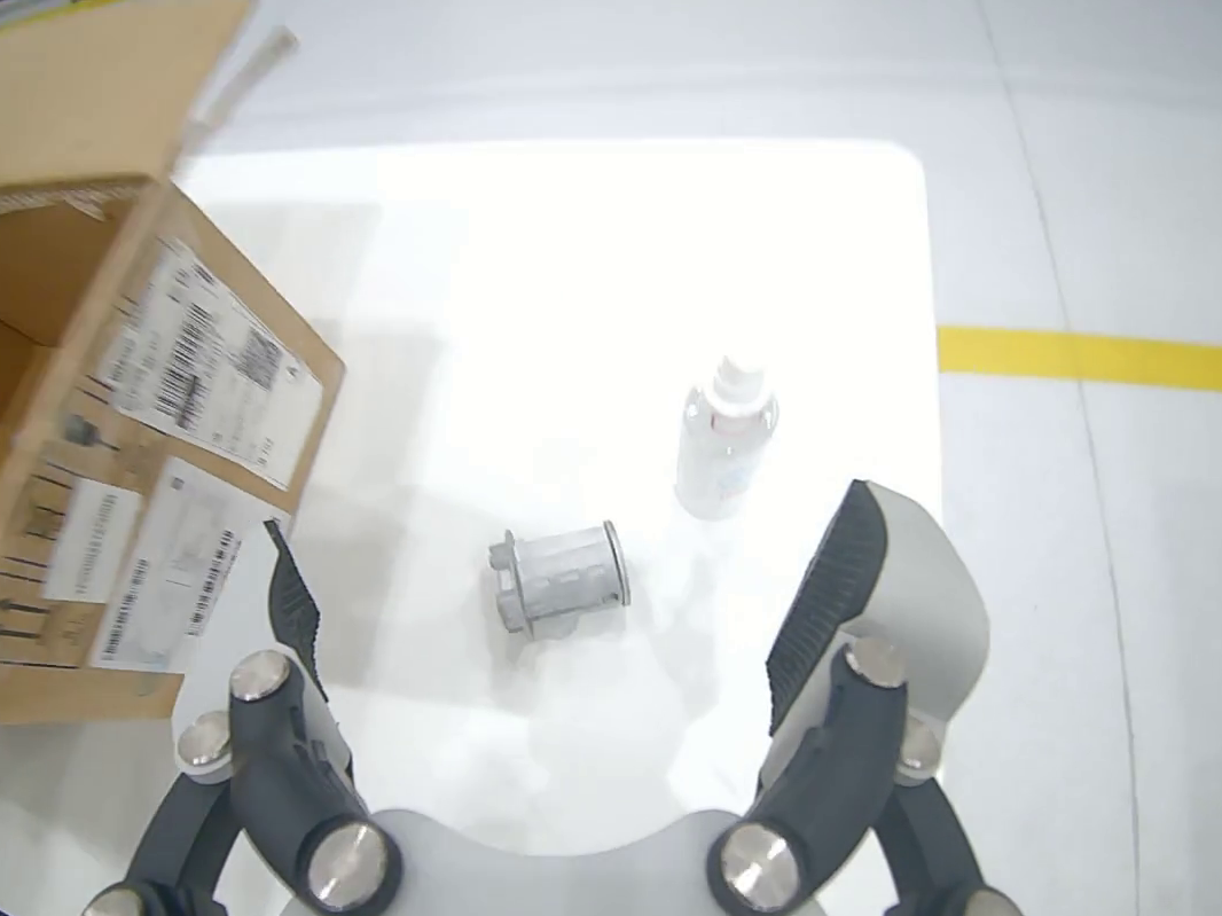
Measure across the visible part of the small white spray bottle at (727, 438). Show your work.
Physical span ≈ 3.6 cm
Edges: (681, 423), (763, 451)
Apparent span = √((763 − 681)² + (451 − 423)²) = 87 px
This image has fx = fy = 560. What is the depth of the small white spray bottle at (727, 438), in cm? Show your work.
Distance from the camera = focal length × physical span ÷ apparent span = 560 × 3.6 ÷ 87 = 23.2 cm
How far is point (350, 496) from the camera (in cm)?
34.3
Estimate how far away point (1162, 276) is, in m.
0.963
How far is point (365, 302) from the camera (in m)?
0.393
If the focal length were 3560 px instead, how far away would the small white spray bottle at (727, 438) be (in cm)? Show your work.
Distance from the camera = focal length × physical span ÷ apparent span = 3560 × 3.6 ÷ 87 = 147.3 cm
